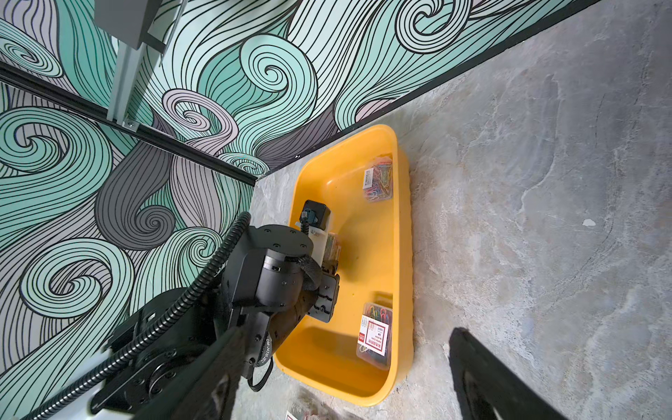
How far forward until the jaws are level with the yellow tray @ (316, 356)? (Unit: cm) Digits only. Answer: 18.1
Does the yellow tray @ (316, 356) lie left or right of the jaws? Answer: left
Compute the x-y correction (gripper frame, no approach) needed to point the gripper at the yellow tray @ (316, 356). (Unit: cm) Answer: 4.4 left, then 28.7 down
